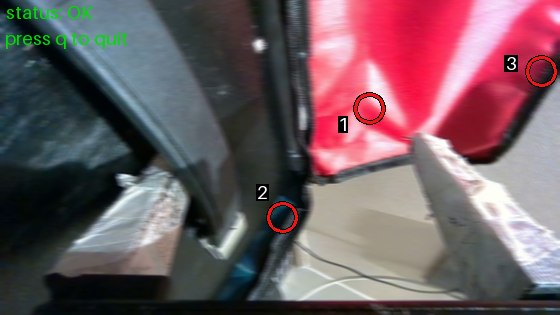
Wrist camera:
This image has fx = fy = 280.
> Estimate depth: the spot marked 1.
around 22.4 cm
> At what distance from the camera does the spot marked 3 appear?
around 19.2 cm
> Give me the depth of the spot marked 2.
around 26.9 cm
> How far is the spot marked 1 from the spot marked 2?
around 12.6 cm
